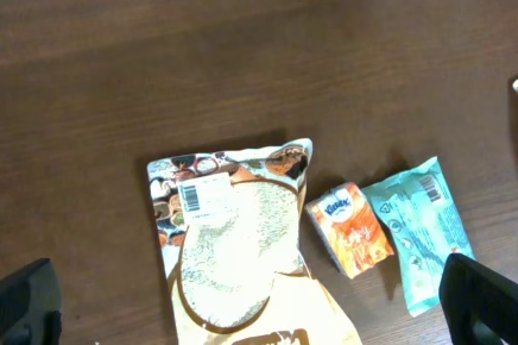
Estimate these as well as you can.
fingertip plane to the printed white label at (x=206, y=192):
22.9cm
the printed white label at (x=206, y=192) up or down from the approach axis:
down
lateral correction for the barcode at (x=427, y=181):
16.4cm to the right
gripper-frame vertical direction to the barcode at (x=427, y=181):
down
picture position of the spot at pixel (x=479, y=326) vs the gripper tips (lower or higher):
lower
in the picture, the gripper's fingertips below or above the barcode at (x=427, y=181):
below
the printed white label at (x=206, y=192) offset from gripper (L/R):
4.3cm to the left
